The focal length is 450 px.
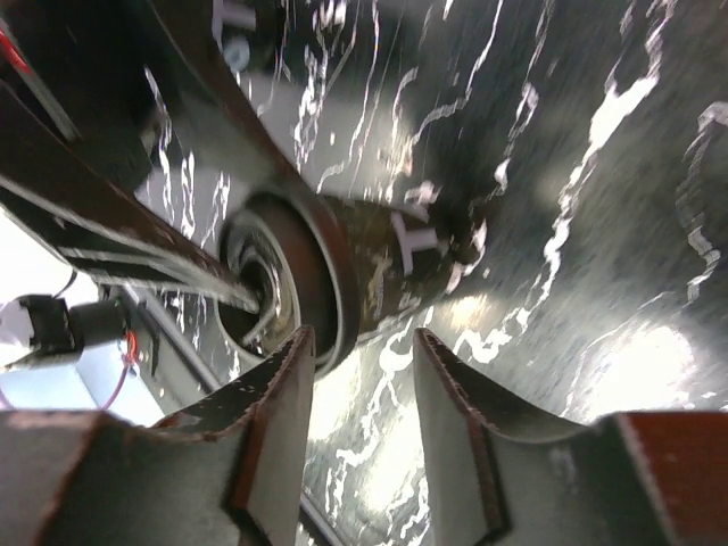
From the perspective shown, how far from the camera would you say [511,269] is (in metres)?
0.222

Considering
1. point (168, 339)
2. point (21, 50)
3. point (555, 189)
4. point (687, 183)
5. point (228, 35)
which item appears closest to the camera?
point (21, 50)

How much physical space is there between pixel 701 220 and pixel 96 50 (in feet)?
0.745

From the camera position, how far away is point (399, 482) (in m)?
0.306

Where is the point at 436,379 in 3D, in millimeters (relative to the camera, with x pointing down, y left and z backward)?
(22, -15, -98)

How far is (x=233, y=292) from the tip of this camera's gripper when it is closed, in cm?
6.7

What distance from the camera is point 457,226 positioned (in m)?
0.239

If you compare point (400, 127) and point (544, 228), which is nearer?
point (544, 228)

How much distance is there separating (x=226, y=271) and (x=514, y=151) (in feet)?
0.466

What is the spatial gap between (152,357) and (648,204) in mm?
589

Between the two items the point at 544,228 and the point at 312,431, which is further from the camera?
the point at 312,431

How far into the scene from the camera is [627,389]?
194 mm

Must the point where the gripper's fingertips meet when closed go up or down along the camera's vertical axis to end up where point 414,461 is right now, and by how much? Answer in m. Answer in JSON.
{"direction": "down", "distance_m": 0.102}

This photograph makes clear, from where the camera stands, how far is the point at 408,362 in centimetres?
28.1

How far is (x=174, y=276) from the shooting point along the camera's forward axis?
0.194 m

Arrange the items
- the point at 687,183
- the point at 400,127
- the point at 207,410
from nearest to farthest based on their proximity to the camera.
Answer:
1. the point at 207,410
2. the point at 687,183
3. the point at 400,127

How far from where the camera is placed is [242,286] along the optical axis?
0.187 metres

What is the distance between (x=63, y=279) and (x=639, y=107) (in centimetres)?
95.5

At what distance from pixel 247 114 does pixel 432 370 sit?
0.455 feet

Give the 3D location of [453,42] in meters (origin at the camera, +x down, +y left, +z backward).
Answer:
(-0.118, -0.042, -0.222)

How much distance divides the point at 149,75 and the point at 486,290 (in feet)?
0.618

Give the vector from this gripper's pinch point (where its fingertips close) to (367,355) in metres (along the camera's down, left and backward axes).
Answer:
(0.034, -0.001, -0.157)

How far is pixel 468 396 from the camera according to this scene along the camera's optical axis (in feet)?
0.283

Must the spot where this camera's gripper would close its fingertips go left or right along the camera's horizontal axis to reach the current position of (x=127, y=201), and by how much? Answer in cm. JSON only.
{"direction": "left", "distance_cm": 8.2}

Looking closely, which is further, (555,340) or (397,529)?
(397,529)

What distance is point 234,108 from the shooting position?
0.181m

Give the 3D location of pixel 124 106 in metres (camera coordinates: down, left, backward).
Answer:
(-0.069, 0.099, -0.178)
